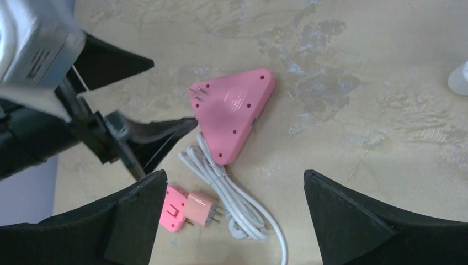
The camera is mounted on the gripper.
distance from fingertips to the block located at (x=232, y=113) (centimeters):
21.0
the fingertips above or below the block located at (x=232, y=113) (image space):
below
